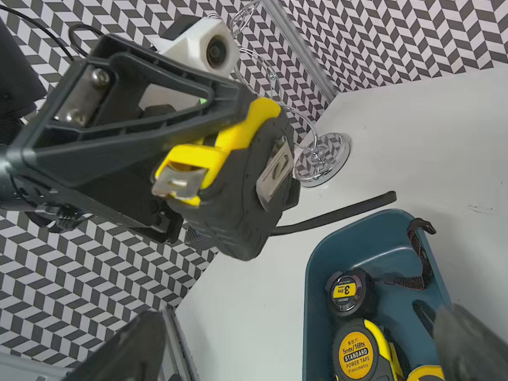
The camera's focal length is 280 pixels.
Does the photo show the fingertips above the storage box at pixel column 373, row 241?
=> No
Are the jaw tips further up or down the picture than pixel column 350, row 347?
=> Up
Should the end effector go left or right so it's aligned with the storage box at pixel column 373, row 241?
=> Right
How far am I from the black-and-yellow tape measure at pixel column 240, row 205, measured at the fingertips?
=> 4.1 centimeters
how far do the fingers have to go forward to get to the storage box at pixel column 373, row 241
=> 23.3 centimeters
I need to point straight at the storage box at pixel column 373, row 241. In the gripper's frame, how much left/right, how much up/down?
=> Right 13.1 centimeters; down 18.6 centimeters
